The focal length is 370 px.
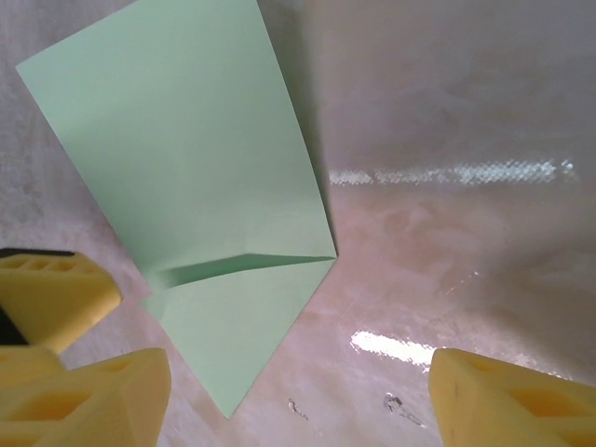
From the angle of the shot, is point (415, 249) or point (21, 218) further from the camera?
point (21, 218)

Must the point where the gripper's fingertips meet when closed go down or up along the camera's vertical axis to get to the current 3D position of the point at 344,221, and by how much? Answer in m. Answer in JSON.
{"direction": "up", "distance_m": 0.038}

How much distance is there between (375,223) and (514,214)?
0.131 ft

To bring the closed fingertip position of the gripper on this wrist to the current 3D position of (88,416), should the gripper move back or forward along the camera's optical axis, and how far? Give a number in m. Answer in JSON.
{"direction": "back", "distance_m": 0.033}

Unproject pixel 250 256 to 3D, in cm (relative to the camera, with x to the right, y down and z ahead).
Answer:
(-2.0, 1.2, 15.8)

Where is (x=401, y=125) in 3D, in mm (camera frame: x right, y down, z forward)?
(30, -30, 107)

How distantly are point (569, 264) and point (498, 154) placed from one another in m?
0.03

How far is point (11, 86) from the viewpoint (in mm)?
309

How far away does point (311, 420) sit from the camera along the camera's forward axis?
15.6 cm

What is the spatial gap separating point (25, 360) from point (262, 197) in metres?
0.12

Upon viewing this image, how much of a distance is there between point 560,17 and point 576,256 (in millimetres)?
55

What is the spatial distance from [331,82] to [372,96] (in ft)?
0.05

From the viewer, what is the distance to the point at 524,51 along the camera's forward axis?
0.09 meters

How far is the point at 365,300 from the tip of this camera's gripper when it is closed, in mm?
42

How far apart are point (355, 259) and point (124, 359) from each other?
0.250 feet

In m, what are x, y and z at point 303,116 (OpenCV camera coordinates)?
(0.002, -0.039, 0.128)

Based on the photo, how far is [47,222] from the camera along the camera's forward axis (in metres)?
0.32

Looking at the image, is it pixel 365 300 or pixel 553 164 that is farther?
pixel 365 300

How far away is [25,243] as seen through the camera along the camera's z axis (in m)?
0.38

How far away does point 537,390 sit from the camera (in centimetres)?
7.0

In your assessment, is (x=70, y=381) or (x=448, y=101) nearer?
(x=70, y=381)

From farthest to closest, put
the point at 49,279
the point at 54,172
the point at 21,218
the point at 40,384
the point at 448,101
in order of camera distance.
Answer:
1. the point at 21,218
2. the point at 54,172
3. the point at 49,279
4. the point at 448,101
5. the point at 40,384

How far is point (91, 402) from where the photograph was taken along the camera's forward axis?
2.54 inches

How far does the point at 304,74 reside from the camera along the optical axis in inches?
4.91

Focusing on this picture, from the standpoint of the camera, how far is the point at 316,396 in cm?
15.2

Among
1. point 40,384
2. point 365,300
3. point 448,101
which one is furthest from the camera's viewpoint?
point 365,300

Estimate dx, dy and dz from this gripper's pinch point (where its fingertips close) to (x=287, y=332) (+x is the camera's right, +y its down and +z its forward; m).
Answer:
(-0.005, 0.009, 0.061)
